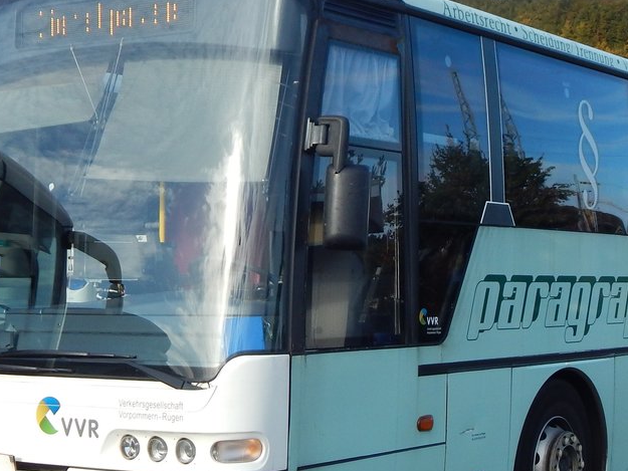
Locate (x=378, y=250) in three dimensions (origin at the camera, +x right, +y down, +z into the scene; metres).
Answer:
(0.33, 0.08, 6.36)

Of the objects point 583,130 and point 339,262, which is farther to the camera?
point 583,130

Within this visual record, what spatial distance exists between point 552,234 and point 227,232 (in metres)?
2.91

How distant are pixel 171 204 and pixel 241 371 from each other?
87 centimetres

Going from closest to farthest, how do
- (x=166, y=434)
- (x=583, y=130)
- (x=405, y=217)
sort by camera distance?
(x=166, y=434)
(x=405, y=217)
(x=583, y=130)

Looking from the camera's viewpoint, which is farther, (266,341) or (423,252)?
(423,252)

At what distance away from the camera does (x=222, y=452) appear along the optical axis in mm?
5501

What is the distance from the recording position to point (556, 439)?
25.6 feet

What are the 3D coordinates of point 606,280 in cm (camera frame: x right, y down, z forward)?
(199, 31, 848)

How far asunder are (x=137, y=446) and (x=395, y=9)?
2.67 metres

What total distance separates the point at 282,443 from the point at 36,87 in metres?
2.23

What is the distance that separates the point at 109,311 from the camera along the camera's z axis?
586 centimetres

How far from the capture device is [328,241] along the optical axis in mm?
5653

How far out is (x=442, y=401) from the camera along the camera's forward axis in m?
6.71

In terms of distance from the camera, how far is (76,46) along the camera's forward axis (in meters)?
6.35

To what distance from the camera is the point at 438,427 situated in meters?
6.66

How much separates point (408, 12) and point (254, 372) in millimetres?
2343

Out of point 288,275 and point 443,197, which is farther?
point 443,197

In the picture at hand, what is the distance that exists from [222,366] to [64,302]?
3.07 ft

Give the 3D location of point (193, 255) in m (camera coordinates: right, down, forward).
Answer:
(-0.54, 0.09, 5.72)

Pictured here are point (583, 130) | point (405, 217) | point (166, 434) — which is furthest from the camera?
point (583, 130)

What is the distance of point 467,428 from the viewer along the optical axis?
6931 millimetres

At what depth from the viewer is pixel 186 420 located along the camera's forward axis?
5.52 m
